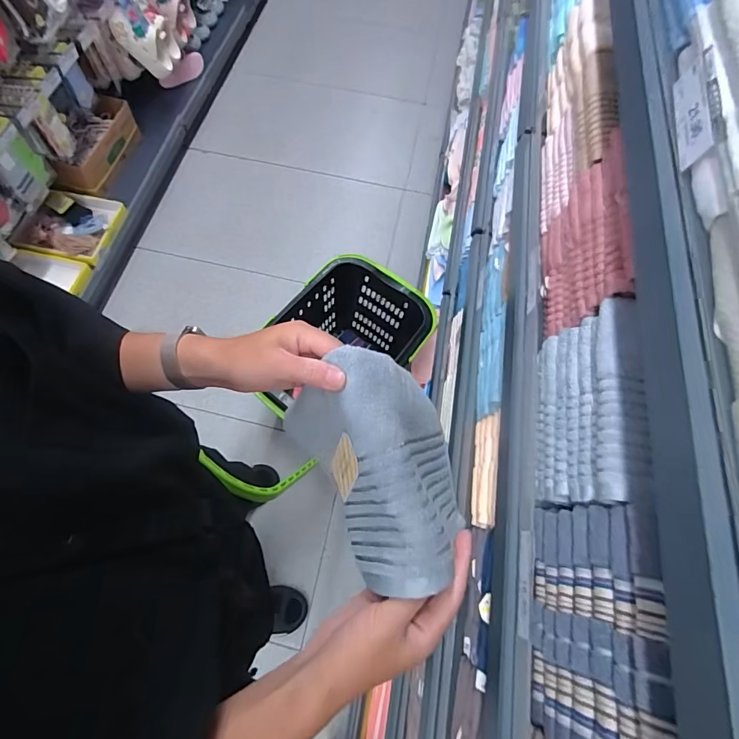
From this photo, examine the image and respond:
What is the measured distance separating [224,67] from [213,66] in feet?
0.298

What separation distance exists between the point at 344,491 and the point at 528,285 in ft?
1.385

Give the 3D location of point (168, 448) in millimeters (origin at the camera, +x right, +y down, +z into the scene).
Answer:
(-183, 70, 372)

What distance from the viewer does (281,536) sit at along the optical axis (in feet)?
4.356

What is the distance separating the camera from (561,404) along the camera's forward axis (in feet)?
1.606

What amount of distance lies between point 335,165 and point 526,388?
6.385ft

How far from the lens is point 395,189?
75.77 inches

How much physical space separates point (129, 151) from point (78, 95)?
0.319m

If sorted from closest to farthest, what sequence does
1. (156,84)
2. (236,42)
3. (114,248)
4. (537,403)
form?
(537,403), (114,248), (156,84), (236,42)

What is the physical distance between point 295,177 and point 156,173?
0.606m

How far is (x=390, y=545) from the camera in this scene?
332mm

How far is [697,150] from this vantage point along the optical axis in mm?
346

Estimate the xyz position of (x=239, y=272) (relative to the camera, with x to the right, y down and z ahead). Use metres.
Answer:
(-0.544, -0.405, 1.678)

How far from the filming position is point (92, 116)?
4.781 feet

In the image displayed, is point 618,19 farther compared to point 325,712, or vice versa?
point 618,19

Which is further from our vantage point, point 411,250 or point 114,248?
point 411,250

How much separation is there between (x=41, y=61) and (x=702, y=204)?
1.649 metres

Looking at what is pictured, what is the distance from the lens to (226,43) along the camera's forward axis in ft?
6.665

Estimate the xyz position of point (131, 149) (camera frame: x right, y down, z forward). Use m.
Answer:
(-1.012, -0.937, 1.647)

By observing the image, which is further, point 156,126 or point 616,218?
point 156,126

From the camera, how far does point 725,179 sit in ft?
1.029

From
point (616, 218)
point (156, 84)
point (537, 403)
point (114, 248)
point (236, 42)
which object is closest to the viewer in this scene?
point (616, 218)

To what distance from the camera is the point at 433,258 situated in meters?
1.507
